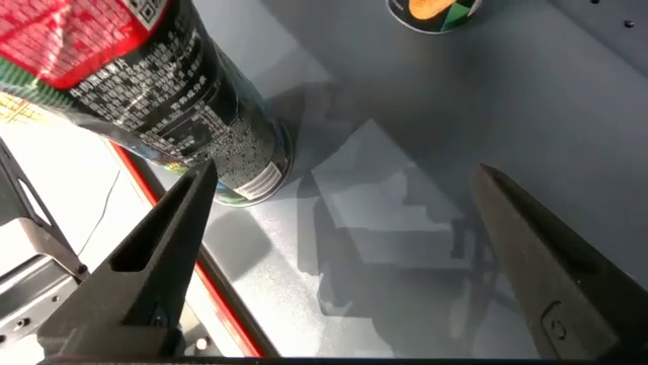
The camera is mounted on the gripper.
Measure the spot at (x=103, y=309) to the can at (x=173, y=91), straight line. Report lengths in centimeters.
Estimated: 6.8cm.

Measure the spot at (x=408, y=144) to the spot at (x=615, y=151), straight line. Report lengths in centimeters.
Estimated: 13.6cm.

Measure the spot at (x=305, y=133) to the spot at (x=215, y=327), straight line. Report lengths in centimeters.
Estimated: 14.2cm.

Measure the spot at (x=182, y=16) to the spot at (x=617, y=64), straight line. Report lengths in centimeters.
Estimated: 28.2cm.

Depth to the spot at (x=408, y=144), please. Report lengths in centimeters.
That's 23.3cm.

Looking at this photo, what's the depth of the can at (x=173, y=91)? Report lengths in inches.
I'd say 4.2in.

